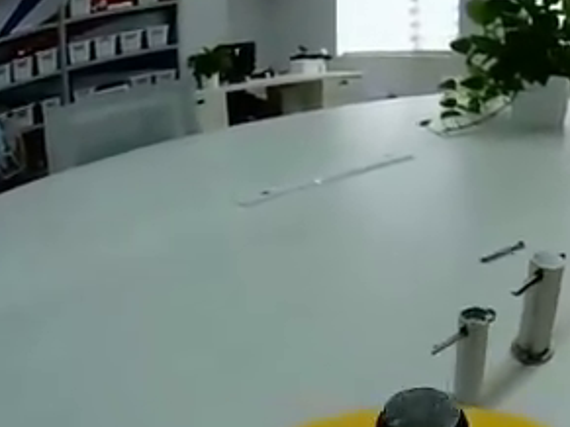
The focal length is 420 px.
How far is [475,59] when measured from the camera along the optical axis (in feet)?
2.518

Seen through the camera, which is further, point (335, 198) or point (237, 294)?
point (335, 198)

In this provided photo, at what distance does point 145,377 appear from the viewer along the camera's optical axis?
0.798 feet

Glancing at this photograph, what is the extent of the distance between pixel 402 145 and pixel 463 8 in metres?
2.610

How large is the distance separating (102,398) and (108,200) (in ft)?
1.468

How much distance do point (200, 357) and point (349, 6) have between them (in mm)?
4334

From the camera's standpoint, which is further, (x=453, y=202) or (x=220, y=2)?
(x=220, y=2)

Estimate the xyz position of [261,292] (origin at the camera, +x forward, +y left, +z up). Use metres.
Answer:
(0.318, 0.020, -0.060)

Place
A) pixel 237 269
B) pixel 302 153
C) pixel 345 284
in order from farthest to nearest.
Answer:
pixel 302 153
pixel 237 269
pixel 345 284

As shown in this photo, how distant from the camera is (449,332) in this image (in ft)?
0.785

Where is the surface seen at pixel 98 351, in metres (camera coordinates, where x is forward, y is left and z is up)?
(0.273, 0.144, -0.095)

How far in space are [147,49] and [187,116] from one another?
14.124 feet

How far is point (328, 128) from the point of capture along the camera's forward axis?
940 mm

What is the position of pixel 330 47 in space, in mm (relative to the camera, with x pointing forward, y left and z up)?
(4334, -414, 1827)

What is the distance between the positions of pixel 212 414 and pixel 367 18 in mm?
4137

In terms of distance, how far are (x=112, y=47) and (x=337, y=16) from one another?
107.78 inches

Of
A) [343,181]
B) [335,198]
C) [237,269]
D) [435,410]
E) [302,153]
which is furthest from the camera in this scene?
[302,153]

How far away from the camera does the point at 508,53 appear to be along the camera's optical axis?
0.733 meters

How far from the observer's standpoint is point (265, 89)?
4153 mm

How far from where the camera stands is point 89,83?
4572 millimetres

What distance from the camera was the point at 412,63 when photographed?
3.243 meters

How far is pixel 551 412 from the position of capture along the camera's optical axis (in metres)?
0.160

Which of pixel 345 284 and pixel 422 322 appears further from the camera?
pixel 345 284
